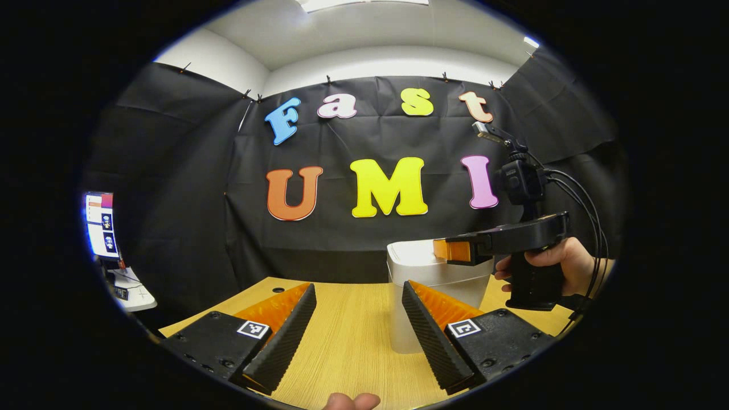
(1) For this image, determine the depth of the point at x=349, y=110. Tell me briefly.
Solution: The depth is 916mm.
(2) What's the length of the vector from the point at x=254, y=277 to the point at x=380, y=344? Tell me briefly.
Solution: Roughly 829mm.
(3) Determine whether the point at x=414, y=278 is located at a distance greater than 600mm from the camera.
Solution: no
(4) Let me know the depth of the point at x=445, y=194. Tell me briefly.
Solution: Maybe 841mm.
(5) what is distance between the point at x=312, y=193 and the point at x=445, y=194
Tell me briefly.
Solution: About 664mm.
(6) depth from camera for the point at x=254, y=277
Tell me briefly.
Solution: The camera is 834mm from the point at x=254, y=277.
